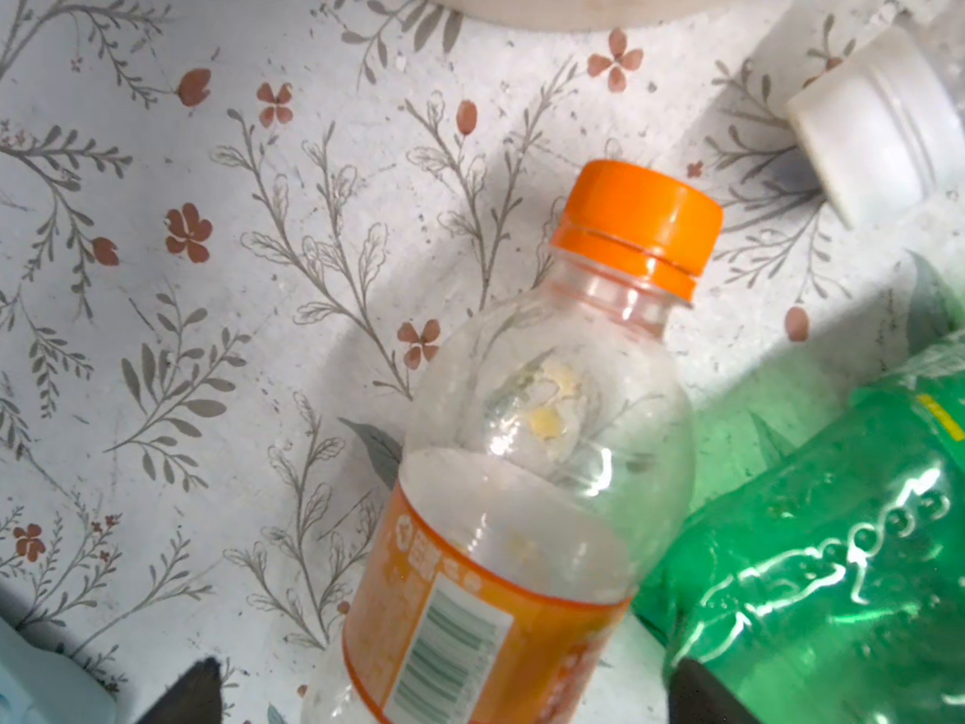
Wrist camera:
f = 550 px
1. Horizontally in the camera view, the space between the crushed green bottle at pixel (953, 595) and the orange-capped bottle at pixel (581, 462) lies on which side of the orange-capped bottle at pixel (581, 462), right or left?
Right
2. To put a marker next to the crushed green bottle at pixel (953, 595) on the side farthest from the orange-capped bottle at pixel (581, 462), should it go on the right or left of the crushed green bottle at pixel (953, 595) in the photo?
Right
